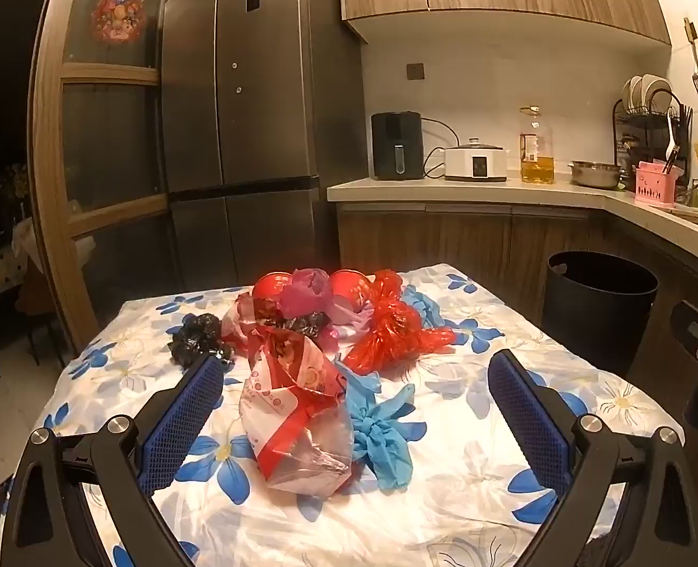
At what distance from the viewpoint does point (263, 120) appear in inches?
37.91

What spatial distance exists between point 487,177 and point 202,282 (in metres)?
1.27

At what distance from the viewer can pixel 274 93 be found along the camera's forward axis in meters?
0.92

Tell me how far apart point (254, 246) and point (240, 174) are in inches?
10.70

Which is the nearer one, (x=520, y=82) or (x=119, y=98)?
(x=119, y=98)

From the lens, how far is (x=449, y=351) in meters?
0.40

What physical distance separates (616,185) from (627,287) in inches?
36.70

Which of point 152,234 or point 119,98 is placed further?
point 152,234

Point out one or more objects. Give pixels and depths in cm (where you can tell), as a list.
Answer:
- floral tablecloth [461, 502]: 21.0 cm
- red-printed clear plastic bag [298, 417]

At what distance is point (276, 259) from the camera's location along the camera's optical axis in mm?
1148

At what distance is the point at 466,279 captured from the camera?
67.0 centimetres

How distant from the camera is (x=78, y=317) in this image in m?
0.89

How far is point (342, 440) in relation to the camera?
22.0 centimetres

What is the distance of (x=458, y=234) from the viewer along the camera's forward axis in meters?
1.04

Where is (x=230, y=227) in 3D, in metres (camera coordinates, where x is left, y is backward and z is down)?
(0.448, -1.161, -0.208)

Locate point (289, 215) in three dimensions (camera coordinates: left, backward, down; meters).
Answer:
(0.201, -1.067, -0.226)

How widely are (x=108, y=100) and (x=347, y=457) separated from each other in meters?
1.48

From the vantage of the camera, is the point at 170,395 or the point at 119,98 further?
the point at 119,98
